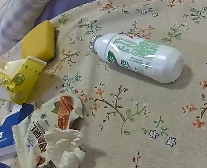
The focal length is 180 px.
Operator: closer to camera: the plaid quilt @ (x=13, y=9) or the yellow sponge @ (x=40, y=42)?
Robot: I'd say the yellow sponge.
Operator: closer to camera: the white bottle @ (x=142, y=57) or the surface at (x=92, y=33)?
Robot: I'd say the white bottle @ (x=142, y=57).
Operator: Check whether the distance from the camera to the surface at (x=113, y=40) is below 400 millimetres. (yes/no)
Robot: Yes
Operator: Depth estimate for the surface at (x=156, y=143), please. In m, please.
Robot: 0.154 metres.
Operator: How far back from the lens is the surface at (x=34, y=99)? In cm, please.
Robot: Around 26.5 centimetres.
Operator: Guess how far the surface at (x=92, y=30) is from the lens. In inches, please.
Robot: Roughly 11.7 inches.
